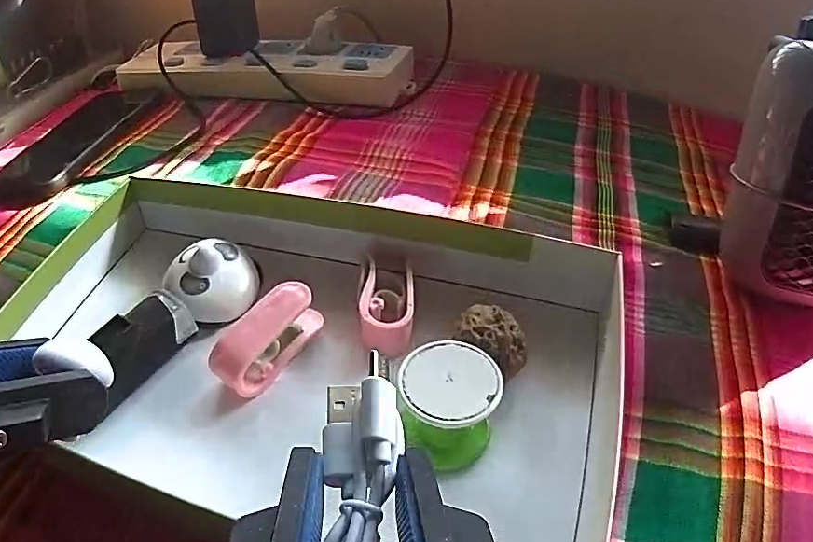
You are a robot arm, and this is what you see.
For a vector drawn from the pink clip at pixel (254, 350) to the green-and-white spool in image coordinates, does its horizontal component point left or right?
[1] left
[2] right
Answer: 2
Tapping the pink clip on its left side as the camera sees it: will that move the pink clip away from the green-and-white spool?
[1] yes
[2] no
Answer: 2
